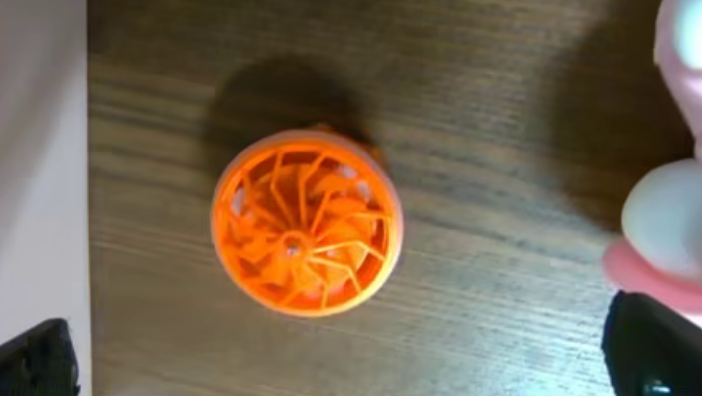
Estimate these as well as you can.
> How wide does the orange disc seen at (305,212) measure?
Around 5.2 centimeters
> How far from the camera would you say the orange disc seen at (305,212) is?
Around 13.7 centimeters
